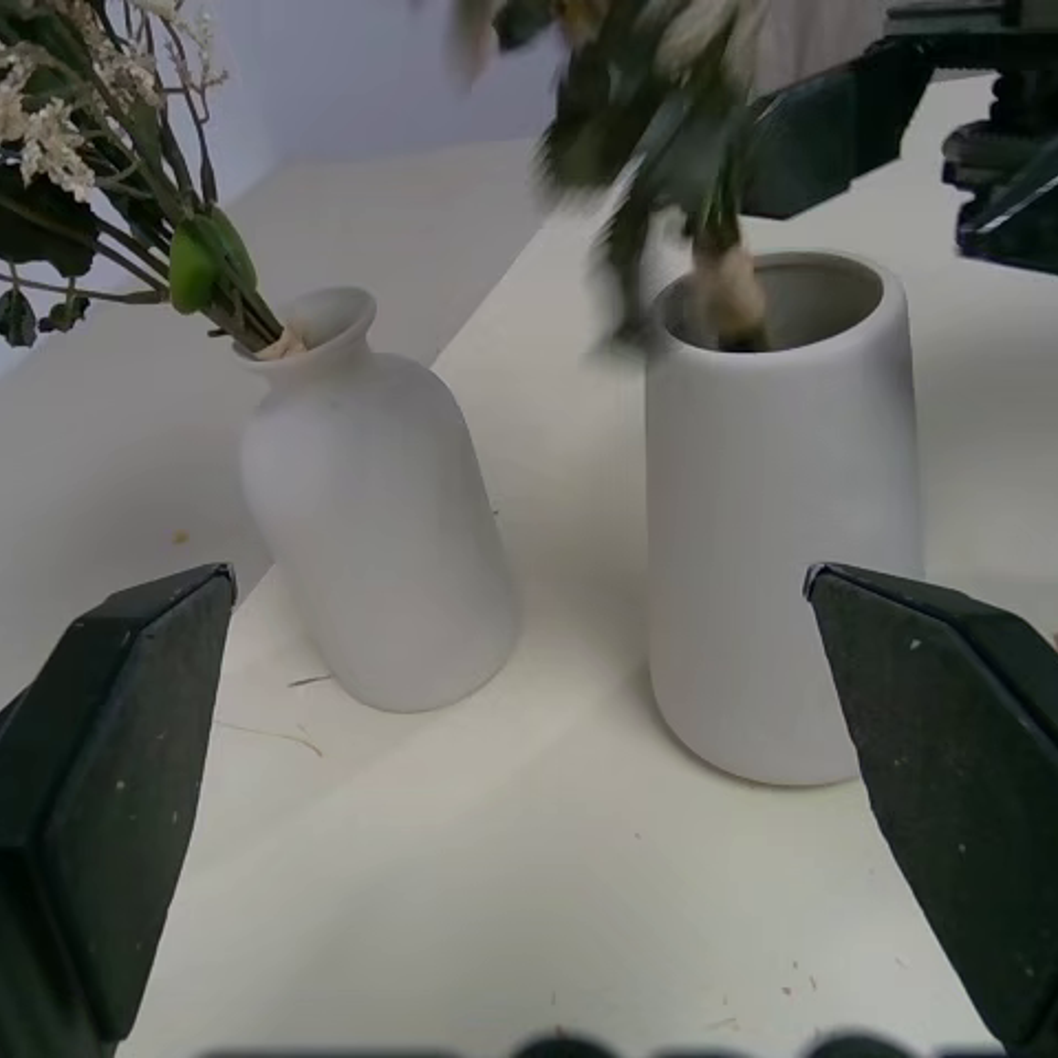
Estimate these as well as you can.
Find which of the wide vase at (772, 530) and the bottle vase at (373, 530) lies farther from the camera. the bottle vase
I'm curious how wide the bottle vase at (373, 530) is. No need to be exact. 7 centimeters
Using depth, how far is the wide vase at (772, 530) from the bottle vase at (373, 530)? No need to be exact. 12 centimeters
